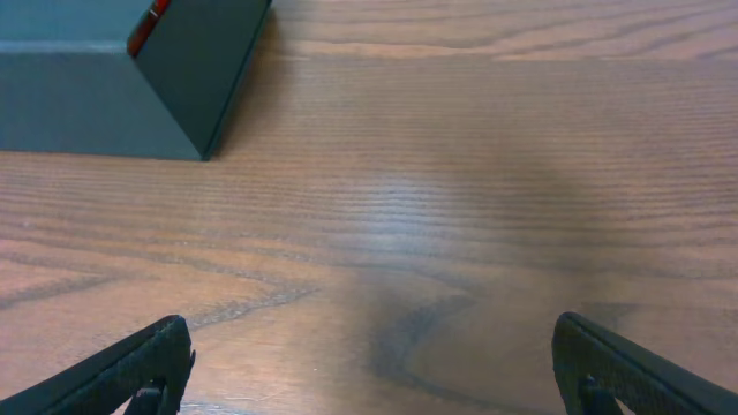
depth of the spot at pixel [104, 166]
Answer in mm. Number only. 247
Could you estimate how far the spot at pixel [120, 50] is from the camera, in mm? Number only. 166
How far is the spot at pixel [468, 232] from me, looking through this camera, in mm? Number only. 208
